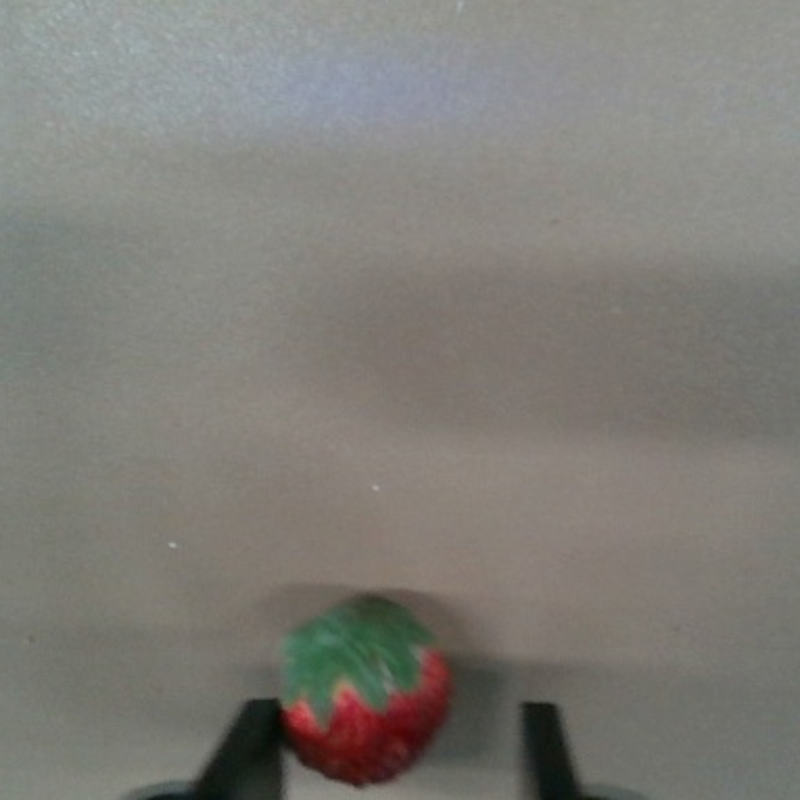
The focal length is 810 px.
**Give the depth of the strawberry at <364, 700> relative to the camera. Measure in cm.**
about 14.1 centimeters

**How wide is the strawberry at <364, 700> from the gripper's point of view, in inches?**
about 1.2 inches

